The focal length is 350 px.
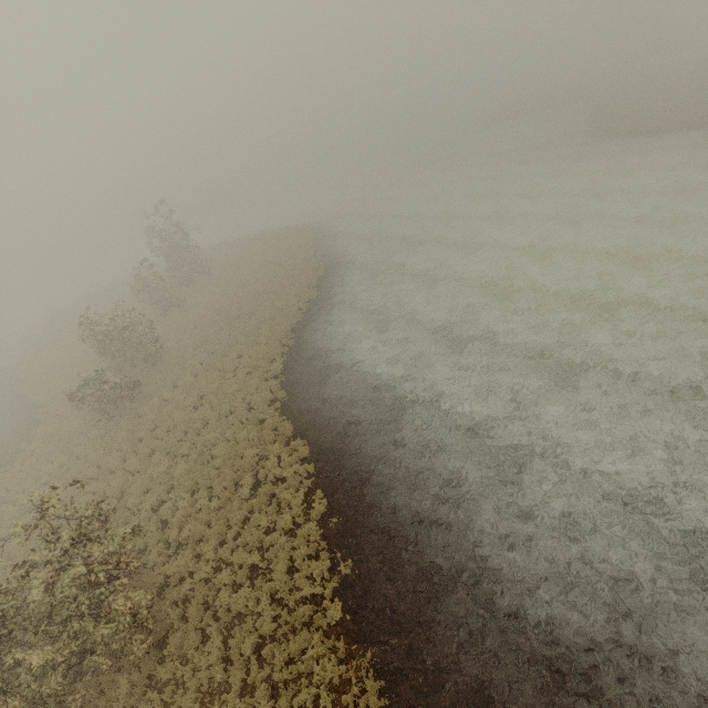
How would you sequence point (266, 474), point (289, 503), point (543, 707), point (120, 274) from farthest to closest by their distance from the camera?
point (120, 274), point (266, 474), point (289, 503), point (543, 707)

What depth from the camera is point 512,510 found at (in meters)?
11.1

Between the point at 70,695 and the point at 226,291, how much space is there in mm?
26780

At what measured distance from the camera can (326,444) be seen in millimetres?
15125

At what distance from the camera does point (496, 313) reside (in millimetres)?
19562

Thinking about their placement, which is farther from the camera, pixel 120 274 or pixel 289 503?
pixel 120 274

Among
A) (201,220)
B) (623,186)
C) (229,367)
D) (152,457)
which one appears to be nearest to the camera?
(152,457)

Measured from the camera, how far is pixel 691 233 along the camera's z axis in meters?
20.8

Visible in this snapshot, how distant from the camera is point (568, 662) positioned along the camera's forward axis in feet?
26.9

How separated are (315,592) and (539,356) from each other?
13.1 m

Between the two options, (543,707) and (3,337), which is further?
(3,337)

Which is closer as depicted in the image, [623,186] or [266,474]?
[266,474]

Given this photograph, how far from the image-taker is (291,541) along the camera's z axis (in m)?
12.0

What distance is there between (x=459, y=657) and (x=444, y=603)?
1.17 meters

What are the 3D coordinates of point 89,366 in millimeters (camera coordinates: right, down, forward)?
(-19904, 956, 26594)

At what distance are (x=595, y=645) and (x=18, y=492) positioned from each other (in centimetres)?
2438

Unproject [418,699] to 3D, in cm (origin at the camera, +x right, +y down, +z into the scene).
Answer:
(152, 812, 831)

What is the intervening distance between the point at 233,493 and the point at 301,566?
4526 mm
